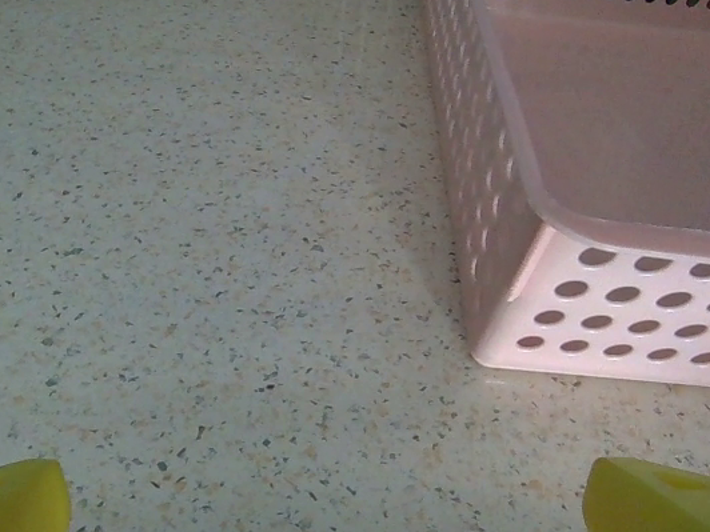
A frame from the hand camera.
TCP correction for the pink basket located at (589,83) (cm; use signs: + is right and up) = [+16.4, +4.7]
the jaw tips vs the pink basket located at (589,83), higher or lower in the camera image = lower
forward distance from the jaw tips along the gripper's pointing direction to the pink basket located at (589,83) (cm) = 27.3
